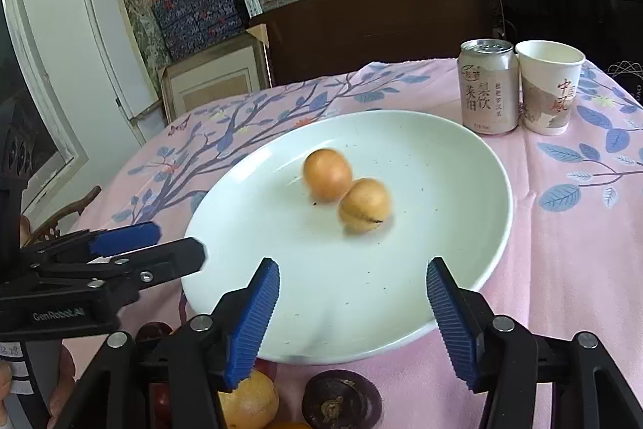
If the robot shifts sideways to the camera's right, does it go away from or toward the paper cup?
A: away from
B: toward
B

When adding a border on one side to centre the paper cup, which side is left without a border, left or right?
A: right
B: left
B

